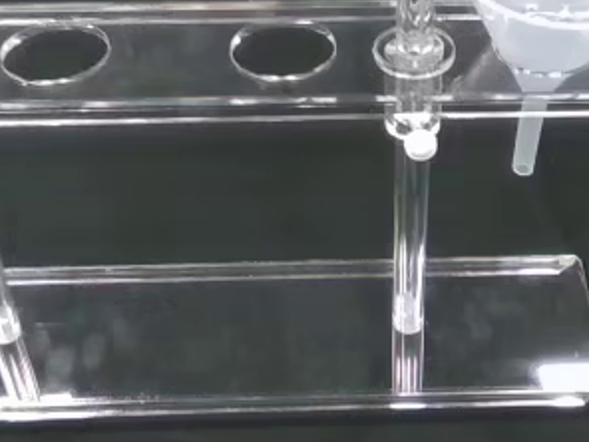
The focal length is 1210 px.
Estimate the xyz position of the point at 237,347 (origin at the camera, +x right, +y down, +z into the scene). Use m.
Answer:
(-0.029, 0.066, 0.638)

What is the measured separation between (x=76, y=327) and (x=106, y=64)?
0.612 ft

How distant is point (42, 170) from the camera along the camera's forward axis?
2.467 feet

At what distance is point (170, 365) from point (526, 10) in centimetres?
25.7

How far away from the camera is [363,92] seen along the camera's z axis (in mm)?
498

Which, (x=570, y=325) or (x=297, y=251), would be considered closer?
(x=570, y=325)

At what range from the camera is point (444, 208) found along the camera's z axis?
714 millimetres

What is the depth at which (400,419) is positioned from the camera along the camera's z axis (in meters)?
0.604

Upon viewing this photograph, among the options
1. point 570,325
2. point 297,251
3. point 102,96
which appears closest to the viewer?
point 102,96

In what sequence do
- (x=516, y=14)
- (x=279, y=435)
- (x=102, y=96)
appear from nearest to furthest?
(x=516, y=14) < (x=102, y=96) < (x=279, y=435)

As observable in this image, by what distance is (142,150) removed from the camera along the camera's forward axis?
29.97 inches

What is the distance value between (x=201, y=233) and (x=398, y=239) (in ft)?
0.514

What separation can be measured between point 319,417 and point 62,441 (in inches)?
4.88

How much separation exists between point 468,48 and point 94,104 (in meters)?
0.158

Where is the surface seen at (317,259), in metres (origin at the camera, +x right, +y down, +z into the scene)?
(0.013, 0.022, 0.687)

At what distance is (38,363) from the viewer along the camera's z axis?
2.092ft

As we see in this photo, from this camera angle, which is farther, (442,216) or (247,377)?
(442,216)

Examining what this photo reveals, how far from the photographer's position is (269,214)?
716mm

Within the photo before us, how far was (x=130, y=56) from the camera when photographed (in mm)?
521

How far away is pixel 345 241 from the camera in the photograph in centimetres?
69.7

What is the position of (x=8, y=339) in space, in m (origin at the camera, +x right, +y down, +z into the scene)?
(-0.146, 0.061, 0.643)

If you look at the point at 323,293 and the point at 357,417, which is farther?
the point at 323,293

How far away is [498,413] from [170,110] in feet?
0.766
